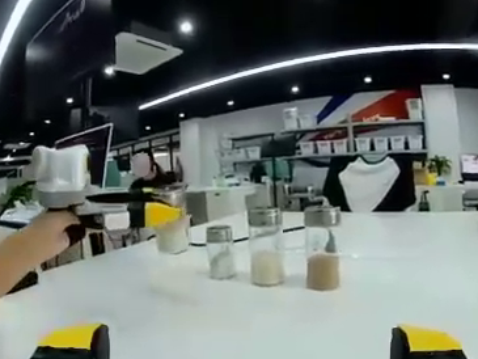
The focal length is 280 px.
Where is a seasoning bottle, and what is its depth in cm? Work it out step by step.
Pixel: (266, 219)
Endpoints: (250, 247), (282, 246)
Size in the image = sqrt((282 - 250)**2 + (247 - 246)**2) = 32 px
Actual size ~ 4.9 cm
Depth = focal length * actual size / size in the image = 280 * 4.9 / 32 = 42.9 cm
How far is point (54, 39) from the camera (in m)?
0.661
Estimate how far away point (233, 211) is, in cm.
368.2
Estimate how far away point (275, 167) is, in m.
3.990
